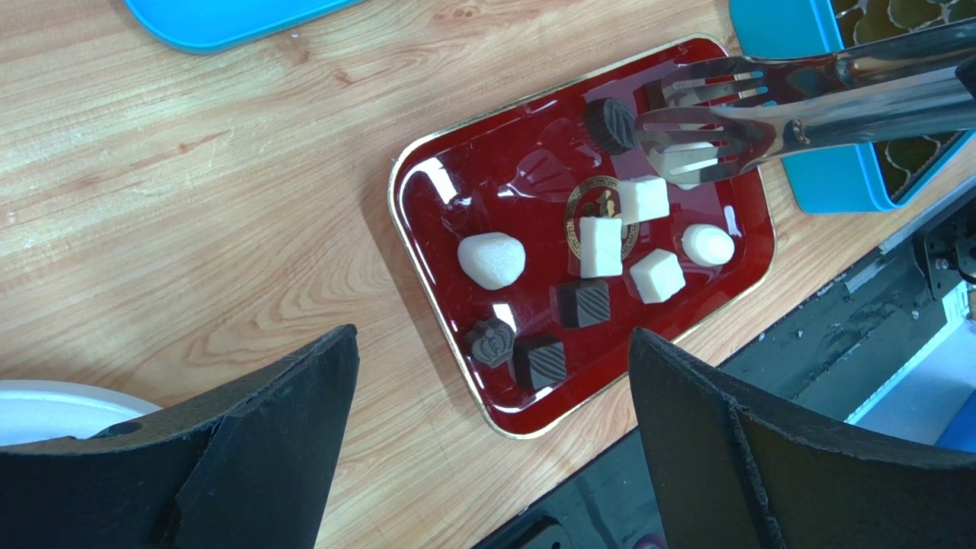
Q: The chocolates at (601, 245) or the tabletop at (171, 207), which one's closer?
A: the tabletop
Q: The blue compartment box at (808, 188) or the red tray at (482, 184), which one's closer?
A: the red tray
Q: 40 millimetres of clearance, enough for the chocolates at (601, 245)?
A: Yes.
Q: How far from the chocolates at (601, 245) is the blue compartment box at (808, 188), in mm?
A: About 192 millimetres apart.
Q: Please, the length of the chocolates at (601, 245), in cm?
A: It's about 3.4 centimetres long.
